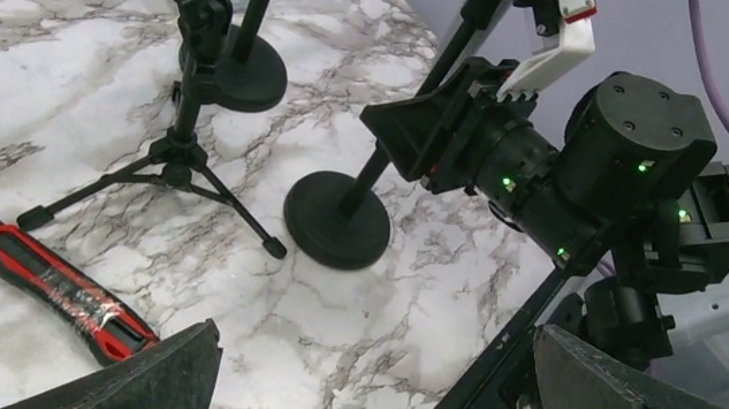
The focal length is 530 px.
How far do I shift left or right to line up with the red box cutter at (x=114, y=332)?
19.3 centimetres left, approximately.
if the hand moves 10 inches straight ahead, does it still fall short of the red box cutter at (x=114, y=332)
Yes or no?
No
